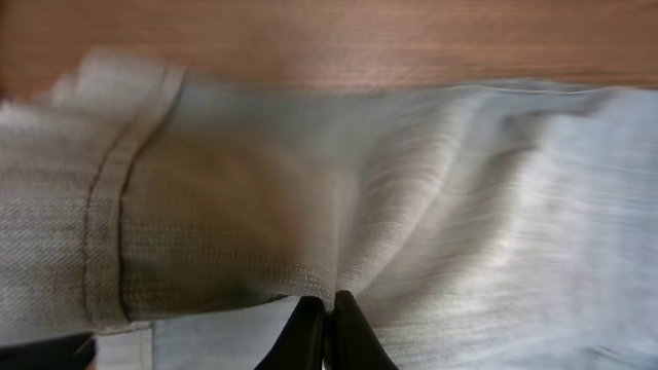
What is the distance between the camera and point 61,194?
0.186 m

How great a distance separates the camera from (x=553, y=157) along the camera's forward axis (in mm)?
234

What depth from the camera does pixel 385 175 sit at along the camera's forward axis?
0.692 feet

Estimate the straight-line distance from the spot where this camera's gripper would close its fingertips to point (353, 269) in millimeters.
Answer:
108

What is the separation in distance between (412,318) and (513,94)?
16.8cm

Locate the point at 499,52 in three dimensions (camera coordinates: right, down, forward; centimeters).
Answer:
(11.7, -9.2, 22.8)

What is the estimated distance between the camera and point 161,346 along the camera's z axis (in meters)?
0.203

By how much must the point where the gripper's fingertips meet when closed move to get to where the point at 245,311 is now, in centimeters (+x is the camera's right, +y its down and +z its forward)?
(-5.0, 4.2, 10.4)

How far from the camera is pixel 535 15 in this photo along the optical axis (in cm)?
22.6

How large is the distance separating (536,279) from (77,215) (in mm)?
296

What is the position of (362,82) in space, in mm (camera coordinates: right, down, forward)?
(22, -69, 223)

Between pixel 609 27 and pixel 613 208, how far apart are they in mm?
130

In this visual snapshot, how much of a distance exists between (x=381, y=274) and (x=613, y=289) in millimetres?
183

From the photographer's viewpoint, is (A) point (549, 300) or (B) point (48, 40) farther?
(A) point (549, 300)

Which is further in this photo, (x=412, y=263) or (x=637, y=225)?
(x=637, y=225)

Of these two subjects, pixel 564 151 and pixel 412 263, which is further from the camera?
pixel 564 151

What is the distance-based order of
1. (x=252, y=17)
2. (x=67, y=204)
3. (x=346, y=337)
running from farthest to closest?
(x=252, y=17)
(x=67, y=204)
(x=346, y=337)

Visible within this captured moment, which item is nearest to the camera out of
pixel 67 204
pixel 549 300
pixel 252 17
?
pixel 67 204

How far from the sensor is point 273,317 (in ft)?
0.652

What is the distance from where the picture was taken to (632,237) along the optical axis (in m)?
0.247

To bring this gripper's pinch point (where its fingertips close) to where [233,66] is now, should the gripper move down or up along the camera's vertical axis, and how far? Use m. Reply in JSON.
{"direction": "up", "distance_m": 0.111}

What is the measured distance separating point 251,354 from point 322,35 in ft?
0.669

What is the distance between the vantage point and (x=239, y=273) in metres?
0.196

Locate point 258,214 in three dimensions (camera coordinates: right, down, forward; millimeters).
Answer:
(-42, 17, 198)

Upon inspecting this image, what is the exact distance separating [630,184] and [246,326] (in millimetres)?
293

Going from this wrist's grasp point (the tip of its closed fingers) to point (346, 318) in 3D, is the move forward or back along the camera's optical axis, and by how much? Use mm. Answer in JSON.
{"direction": "back", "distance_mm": 21}

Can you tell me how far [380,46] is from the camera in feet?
0.722
